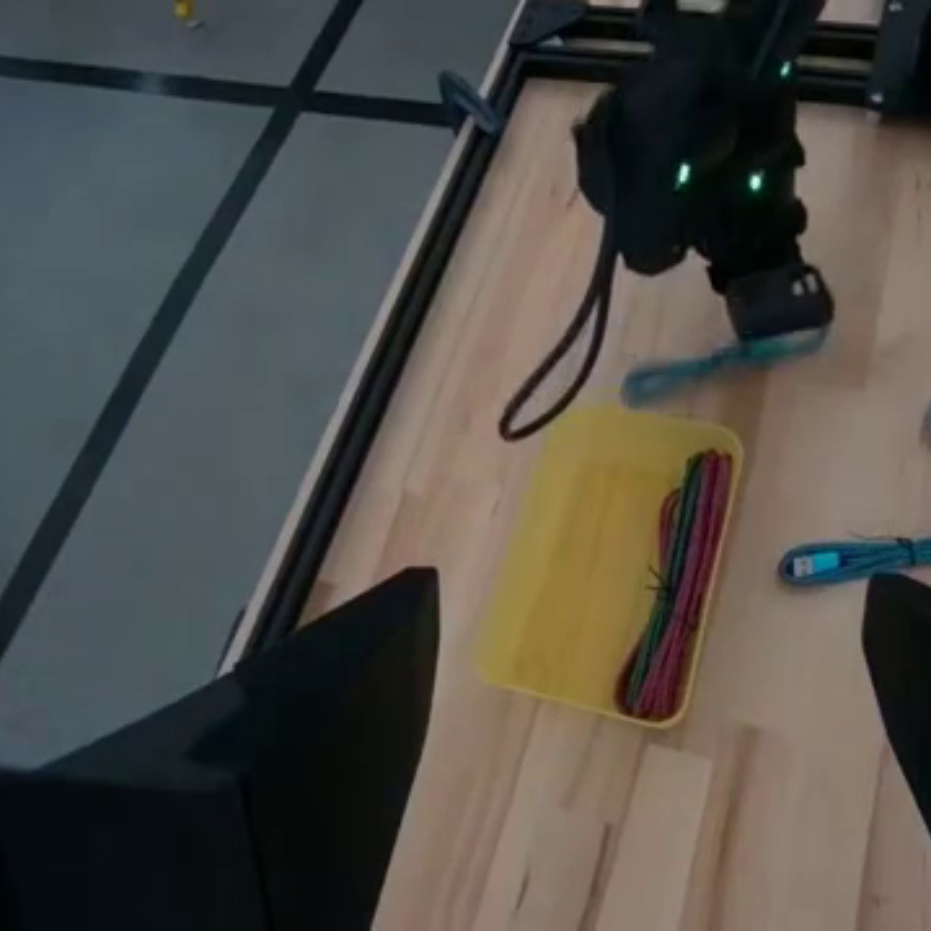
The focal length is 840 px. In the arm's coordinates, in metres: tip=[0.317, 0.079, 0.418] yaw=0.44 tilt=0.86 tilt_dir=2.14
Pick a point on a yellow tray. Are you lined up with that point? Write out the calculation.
Yellow tray: at (567, 616)
Where the gripper would land if it went straight down: (725, 862)
Gap right in the picture ~ -0.093 m
Gap up in the picture ~ 0.149 m
Picture right, in the arm's axes = (cos(yaw), sin(yaw)) = (cos(0.44), sin(0.44)) = (0.905, 0.426)
Picture up, in the arm's axes = (-sin(yaw), cos(yaw)) = (-0.426, 0.905)
Move = gap right * picture right + gap up * picture up = -0.093 * (0.905, 0.426) + 0.149 * (-0.426, 0.905) = (-0.148, 0.095) m
Goal = tip + move = (0.317, 0.079) + (-0.148, 0.095) = (0.169, 0.174) m
Distance to move = sqrt((-0.148)**2 + 0.095**2) = 0.176 m
Lined up (within 0.02 m)? 0.176 >= 0.02, so no
